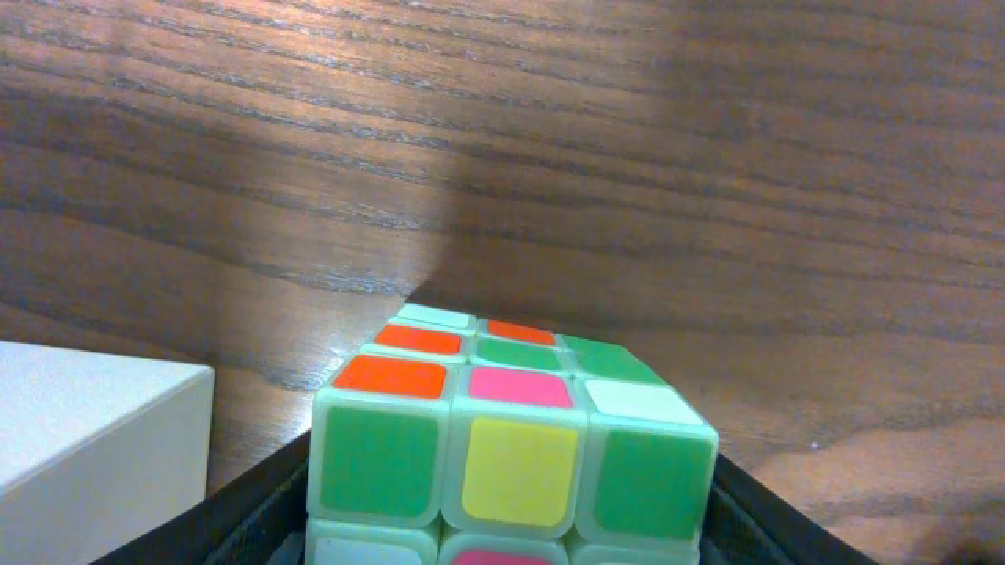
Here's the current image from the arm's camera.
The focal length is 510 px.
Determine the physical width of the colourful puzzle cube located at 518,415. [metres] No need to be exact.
~0.02 metres.
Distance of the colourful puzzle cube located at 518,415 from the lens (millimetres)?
~68 millimetres.
